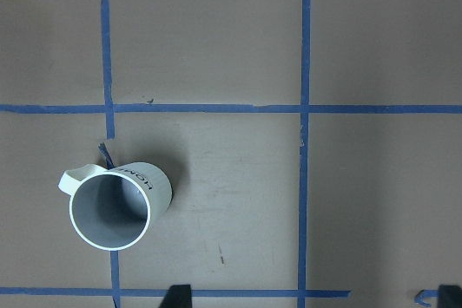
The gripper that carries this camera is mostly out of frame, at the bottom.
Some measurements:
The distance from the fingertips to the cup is forty centimetres.
